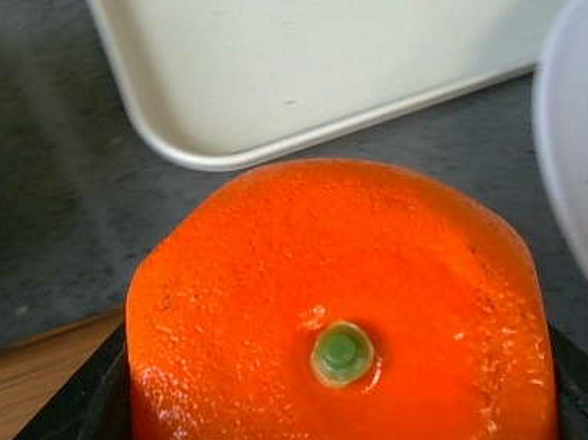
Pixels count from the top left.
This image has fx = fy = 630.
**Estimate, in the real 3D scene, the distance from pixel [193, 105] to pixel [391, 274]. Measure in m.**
Around 0.170 m.

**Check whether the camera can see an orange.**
Yes.

